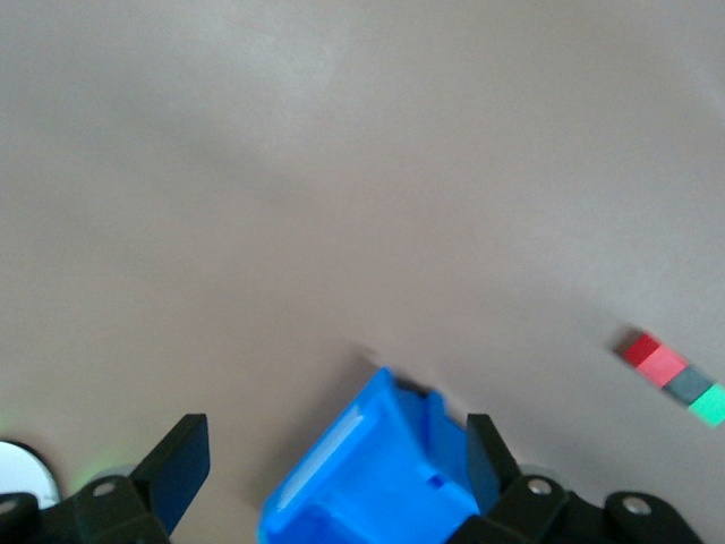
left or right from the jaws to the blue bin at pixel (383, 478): right
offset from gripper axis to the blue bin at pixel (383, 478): right 32 millimeters and down 229 millimeters
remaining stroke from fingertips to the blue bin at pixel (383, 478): 375 millimeters
